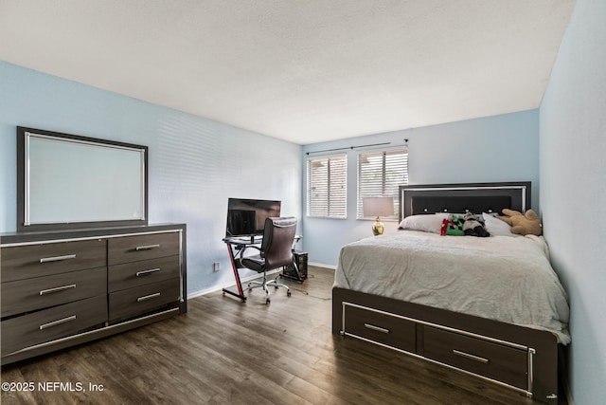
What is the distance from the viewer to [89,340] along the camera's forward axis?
2.42 m

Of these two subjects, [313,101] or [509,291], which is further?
[313,101]

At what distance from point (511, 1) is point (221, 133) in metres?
3.48

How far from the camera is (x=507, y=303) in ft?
5.96

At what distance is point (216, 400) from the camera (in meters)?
1.73

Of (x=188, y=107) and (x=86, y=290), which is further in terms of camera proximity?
(x=188, y=107)

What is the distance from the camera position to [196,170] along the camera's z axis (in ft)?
12.4

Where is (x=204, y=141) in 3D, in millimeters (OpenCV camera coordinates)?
(-1377, -852, 3891)

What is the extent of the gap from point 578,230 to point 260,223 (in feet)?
10.8

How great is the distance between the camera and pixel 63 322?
2289 mm

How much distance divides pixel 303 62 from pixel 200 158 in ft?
7.01

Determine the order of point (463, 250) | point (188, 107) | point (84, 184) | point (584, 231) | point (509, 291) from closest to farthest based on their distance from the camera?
point (584, 231) → point (509, 291) → point (463, 250) → point (84, 184) → point (188, 107)

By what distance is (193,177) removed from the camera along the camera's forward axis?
12.2 ft

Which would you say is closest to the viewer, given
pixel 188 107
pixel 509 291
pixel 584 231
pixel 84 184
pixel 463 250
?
pixel 584 231

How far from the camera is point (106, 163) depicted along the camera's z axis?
2.92m

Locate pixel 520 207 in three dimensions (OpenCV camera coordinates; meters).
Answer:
(2.75, 0.06, 3.51)

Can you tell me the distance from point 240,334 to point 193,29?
2524 millimetres

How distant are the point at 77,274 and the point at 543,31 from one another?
159 inches

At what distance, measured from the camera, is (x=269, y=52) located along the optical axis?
218 cm

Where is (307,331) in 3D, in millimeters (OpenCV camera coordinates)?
(41, 1236, 2658)

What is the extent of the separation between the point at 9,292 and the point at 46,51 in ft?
6.11

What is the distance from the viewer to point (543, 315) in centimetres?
171

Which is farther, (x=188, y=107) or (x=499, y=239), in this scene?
(x=188, y=107)
